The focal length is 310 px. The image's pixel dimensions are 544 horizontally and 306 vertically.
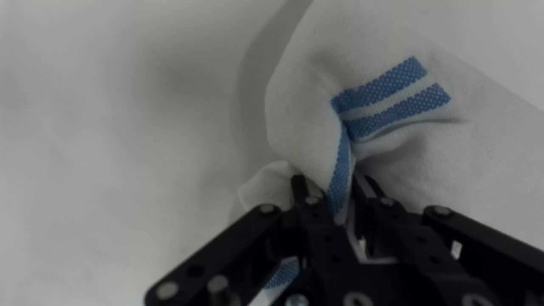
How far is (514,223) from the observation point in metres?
0.182

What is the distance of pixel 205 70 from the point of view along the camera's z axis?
160 mm

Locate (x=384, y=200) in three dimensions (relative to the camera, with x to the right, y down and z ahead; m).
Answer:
(0.046, 0.019, 0.131)

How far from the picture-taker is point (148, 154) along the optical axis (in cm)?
17.9

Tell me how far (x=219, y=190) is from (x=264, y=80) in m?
0.069

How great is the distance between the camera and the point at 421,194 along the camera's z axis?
0.539 feet

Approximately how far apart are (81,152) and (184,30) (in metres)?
0.095

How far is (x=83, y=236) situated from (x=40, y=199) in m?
0.035

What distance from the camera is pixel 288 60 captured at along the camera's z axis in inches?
6.26

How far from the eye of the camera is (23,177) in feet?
0.626

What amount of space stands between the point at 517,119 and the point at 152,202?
0.210 meters

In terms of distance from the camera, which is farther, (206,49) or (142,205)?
(142,205)

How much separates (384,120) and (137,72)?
0.427ft

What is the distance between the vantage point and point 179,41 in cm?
15.6

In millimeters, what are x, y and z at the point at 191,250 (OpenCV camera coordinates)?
(-53, 62, 199)

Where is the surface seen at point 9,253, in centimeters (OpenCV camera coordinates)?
(-17.8, 6.6, 21.0)

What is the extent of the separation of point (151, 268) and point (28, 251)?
0.083 meters

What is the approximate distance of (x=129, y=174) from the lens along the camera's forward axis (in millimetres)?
184

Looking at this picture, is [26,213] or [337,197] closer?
[337,197]

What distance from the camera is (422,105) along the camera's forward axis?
0.509ft

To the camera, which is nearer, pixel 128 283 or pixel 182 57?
pixel 182 57
